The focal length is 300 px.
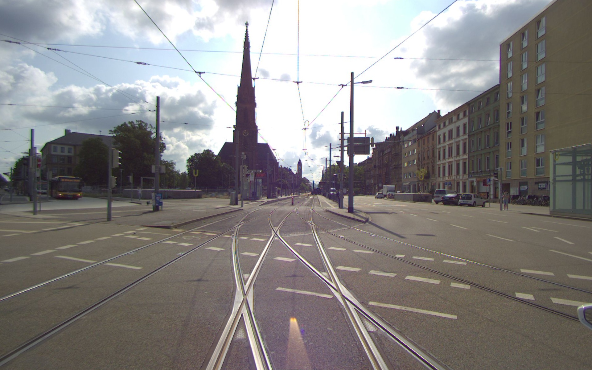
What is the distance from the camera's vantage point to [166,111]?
2168cm

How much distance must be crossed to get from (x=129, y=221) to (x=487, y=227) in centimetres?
1523

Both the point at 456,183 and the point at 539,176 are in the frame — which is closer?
the point at 539,176

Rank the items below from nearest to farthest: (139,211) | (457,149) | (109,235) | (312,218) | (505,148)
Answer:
(109,235), (312,218), (139,211), (505,148), (457,149)

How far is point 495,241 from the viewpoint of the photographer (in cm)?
911

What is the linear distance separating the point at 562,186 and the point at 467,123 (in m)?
38.9

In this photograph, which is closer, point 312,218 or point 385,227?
point 385,227

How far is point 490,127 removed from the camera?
4738cm

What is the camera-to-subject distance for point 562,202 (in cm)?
1996

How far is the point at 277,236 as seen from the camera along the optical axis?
9.78 metres

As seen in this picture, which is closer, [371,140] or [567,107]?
[371,140]

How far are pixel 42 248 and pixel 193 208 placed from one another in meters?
15.3

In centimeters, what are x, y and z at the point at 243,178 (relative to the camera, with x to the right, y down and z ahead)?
(-571, -82, 3141)

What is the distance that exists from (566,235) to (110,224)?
666 inches

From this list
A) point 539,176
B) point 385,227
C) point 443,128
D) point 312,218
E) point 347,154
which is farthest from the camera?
point 443,128

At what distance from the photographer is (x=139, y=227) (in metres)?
11.8

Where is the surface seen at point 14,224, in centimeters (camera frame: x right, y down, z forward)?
(-1133, 142, 1211)

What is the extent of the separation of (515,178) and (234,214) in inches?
1618

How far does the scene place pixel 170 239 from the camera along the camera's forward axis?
30.0 feet

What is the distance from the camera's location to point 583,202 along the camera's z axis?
18481mm

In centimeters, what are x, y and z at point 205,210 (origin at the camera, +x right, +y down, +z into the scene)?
(-645, 153, 2100)

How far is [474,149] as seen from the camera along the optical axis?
52612 mm

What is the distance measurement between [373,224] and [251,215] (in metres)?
7.69
